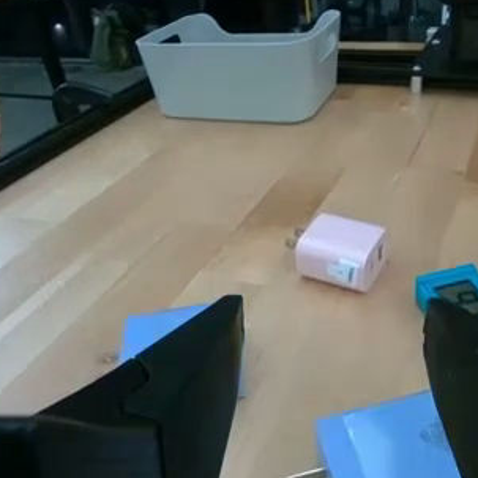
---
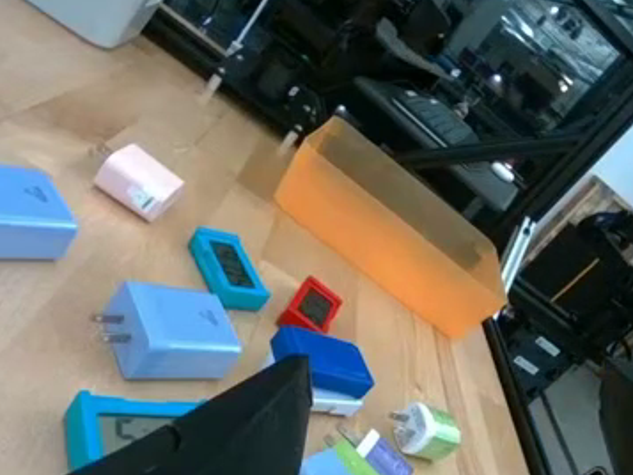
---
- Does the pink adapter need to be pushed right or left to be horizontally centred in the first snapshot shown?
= left
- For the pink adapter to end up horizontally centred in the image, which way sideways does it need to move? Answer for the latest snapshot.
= right
